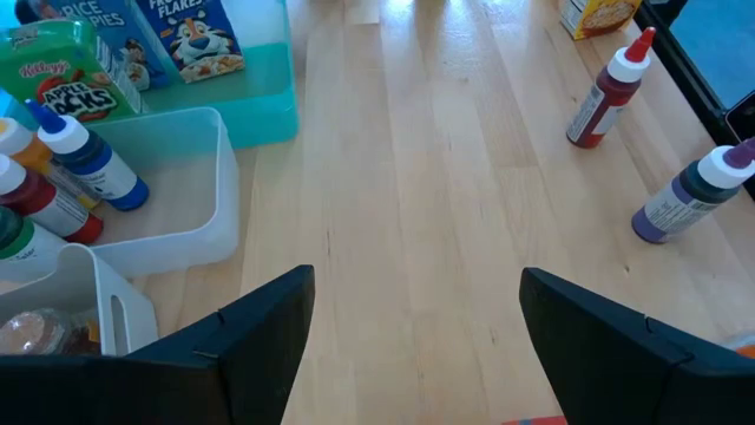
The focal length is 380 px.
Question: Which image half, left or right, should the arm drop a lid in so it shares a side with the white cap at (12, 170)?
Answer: left

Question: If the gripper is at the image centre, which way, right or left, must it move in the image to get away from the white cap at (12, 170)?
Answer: right

